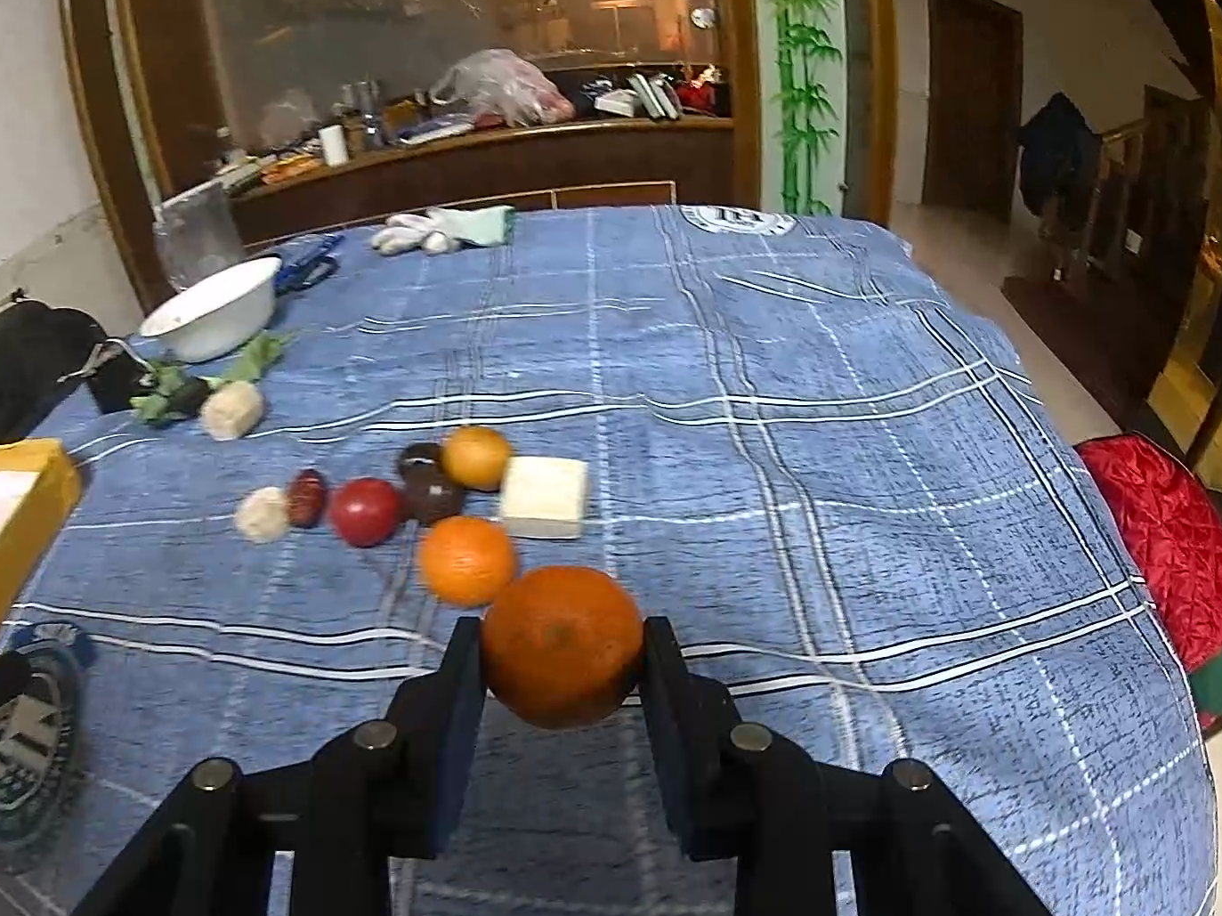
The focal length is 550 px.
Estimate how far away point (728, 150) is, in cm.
73.3
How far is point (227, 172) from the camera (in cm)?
85.0
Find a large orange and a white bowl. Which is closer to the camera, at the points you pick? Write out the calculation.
Large orange: at (562, 634), depth ≈ 9.9 cm
White bowl: at (226, 309), depth ≈ 37.8 cm
Comparison: 9.9 < 37.8
Answer: large orange
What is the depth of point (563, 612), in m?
0.102
